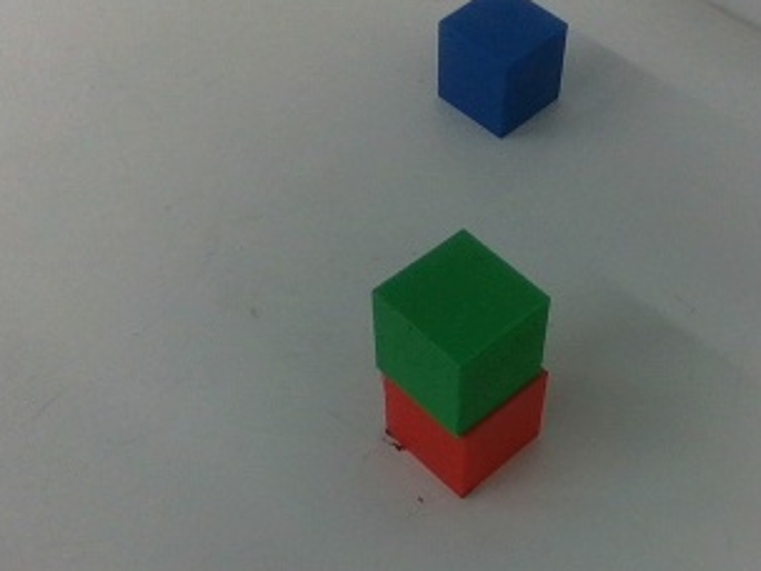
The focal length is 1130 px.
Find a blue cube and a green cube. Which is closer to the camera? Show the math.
Blue cube: pixel (501, 36), depth ≈ 58.8 cm
Green cube: pixel (459, 309), depth ≈ 43.2 cm
Comparison: 43.2 < 58.8
Closer: green cube
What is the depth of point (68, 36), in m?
0.645
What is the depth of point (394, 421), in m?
0.500
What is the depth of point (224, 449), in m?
0.505
